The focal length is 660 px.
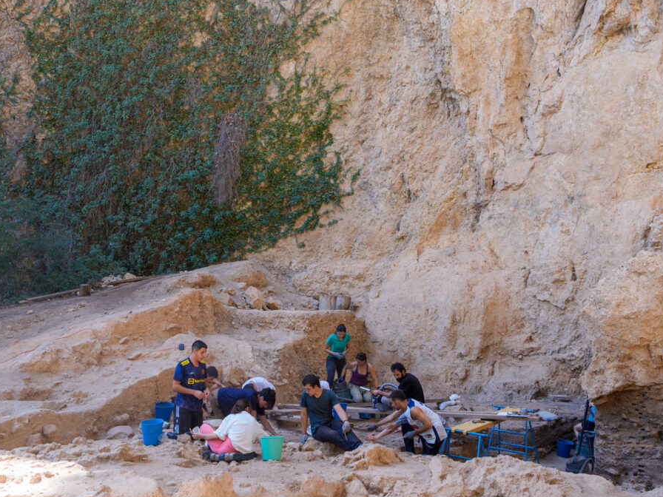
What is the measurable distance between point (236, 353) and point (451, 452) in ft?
11.8

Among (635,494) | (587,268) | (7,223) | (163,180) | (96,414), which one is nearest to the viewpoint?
(635,494)

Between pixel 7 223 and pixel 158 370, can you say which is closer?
pixel 158 370

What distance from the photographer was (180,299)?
35.4 ft

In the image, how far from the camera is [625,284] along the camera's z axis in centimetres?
793

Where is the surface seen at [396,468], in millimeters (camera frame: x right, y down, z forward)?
(634, 2159, 6457)

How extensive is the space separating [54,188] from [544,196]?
11929 millimetres

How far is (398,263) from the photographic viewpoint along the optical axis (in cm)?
1339

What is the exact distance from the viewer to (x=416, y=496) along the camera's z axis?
18.0 ft

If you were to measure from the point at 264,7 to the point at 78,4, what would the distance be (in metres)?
4.88

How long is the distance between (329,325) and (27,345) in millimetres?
5118

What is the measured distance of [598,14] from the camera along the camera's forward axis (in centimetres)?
1094

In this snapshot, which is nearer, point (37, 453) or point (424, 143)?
point (37, 453)

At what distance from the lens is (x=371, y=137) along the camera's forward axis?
15151 mm

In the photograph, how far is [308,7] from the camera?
636 inches

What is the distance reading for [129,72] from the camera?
648 inches

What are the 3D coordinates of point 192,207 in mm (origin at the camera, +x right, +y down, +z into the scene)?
(-3348, -984, 15791)

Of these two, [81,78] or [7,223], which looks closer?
[7,223]

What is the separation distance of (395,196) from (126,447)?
9365 mm

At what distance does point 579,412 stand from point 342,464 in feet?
15.3

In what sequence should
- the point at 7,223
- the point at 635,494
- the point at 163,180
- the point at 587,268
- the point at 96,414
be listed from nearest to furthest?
1. the point at 635,494
2. the point at 96,414
3. the point at 587,268
4. the point at 7,223
5. the point at 163,180

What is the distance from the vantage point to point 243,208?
15591 millimetres

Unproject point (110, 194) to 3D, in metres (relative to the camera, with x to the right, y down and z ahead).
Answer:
(-5.43, -1.32, 16.15)
